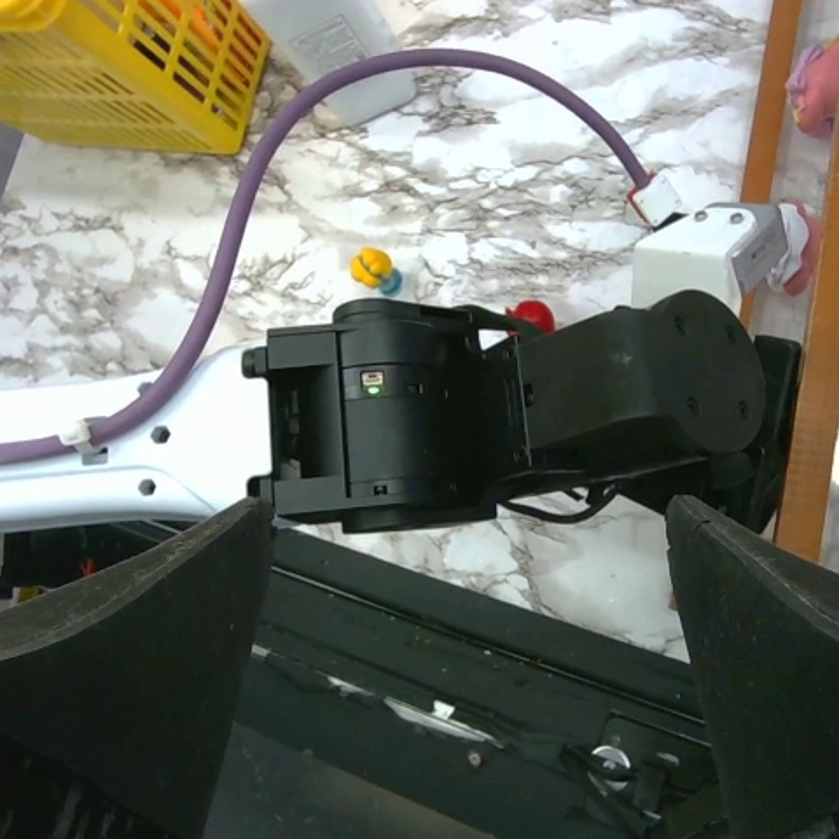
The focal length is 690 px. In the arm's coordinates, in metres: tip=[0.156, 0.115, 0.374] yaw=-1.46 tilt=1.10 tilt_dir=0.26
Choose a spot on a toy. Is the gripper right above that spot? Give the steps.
Toy: at (817, 77)
Spot straight below the gripper: (632, 547)
Gap right in the picture ≈ 0.141 m
Gap up in the picture ≈ 0.290 m
Picture right, in the arm's axes = (cos(yaw), sin(yaw)) = (cos(-1.46), sin(-1.46)) = (0.111, -0.994)
Picture up, in the arm's axes = (-sin(yaw), cos(yaw)) = (0.994, 0.111)
Move = gap right · picture right + gap up · picture up = 0.141 · (0.111, -0.994) + 0.290 · (0.994, 0.111) = (0.304, -0.108) m
New position = tip + move = (0.156, 0.115) + (0.304, -0.108) = (0.460, 0.007) m
Length of the move = √(0.304² + (-0.108)²) = 0.323 m
Lined up (within 0.02 m)? 0.323 ≥ 0.02, so no
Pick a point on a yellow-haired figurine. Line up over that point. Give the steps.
Yellow-haired figurine: at (374, 270)
Spot straight below the gripper: (632, 547)
Gap right in the picture ≈ -0.181 m
Gap up in the picture ≈ 0.215 m
Picture right, in the arm's axes = (cos(yaw), sin(yaw)) = (cos(-1.46), sin(-1.46)) = (0.111, -0.994)
Picture up, in the arm's axes = (-sin(yaw), cos(yaw)) = (0.994, 0.111)
Move = gap right · picture right + gap up · picture up = -0.181 · (0.111, -0.994) + 0.215 · (0.994, 0.111) = (0.194, 0.204) m
New position = tip + move = (0.156, 0.115) + (0.194, 0.204) = (0.350, 0.319) m
Length of the move = √(0.194² + 0.204²) = 0.282 m
Lined up to begin with (within 0.02 m)? 0.282 ≥ 0.02, so no
